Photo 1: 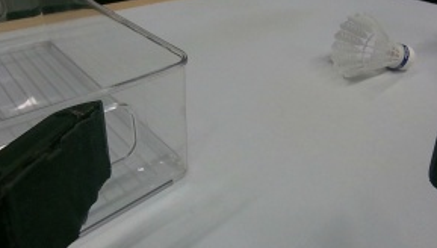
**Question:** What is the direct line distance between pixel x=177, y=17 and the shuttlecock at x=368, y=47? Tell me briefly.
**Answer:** roughly 24.7cm

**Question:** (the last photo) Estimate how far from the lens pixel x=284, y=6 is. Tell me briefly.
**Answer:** Depth: 48.6cm.

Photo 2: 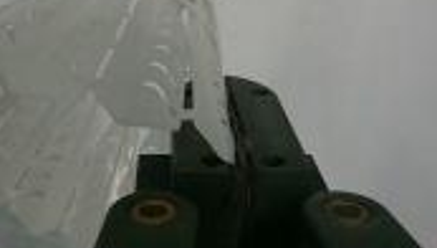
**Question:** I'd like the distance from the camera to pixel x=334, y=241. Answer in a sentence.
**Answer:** Its depth is about 7.1cm.

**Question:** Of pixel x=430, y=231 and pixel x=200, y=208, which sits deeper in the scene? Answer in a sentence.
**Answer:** I think pixel x=430, y=231.

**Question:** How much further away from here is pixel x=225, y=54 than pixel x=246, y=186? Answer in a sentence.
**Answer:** Pixel x=225, y=54 is 16.3cm farther back.

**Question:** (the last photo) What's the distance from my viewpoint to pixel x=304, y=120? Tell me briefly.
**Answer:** Somewhere near 24.9cm.

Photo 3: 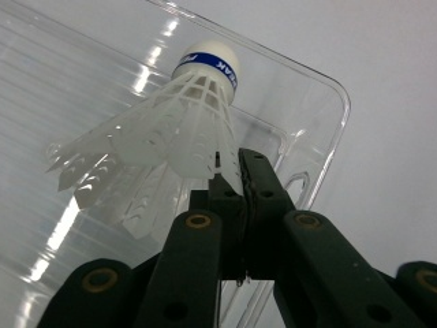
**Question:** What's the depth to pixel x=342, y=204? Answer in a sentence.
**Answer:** I'd say 19.1cm.

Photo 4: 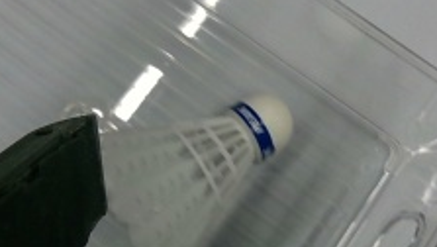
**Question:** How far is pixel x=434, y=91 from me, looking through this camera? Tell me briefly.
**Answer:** 19.0cm or so.

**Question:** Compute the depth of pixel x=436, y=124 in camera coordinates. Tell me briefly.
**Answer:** Roughly 18.7cm from the viewpoint.

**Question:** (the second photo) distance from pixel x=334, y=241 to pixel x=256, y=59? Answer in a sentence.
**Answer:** I get 18.4cm.

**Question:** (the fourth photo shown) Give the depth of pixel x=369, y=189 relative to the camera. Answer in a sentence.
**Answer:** Its depth is about 18.5cm.

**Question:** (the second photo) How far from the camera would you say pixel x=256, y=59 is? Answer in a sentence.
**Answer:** That's 25.0cm.

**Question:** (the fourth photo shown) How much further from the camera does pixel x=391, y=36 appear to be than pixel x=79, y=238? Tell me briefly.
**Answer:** 11.1cm behind.

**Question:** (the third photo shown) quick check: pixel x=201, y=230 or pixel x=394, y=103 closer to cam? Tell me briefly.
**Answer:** Looks like pixel x=201, y=230.

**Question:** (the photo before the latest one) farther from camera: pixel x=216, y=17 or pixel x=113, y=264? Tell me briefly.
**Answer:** pixel x=216, y=17

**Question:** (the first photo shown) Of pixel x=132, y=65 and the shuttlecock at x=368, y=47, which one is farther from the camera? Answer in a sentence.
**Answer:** The shuttlecock at x=368, y=47 lies farther out.

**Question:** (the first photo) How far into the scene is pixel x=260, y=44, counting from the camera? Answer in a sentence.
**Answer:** I'd say 37.0cm.

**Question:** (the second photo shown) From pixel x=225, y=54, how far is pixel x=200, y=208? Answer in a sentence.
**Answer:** I'd say 17.1cm.

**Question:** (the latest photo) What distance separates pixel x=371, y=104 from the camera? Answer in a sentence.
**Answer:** The camera is 19.1cm from pixel x=371, y=104.

